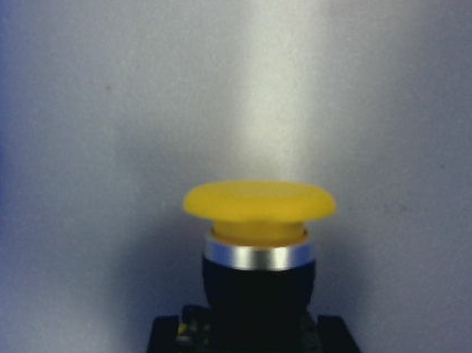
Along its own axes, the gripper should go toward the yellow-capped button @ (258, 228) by 1 mm right and 43 mm up.
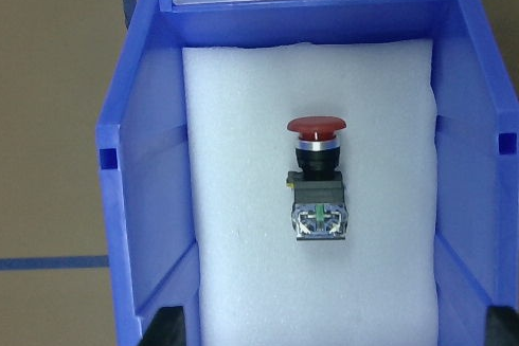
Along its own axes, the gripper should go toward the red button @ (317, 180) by 4 mm left and 14 mm up.
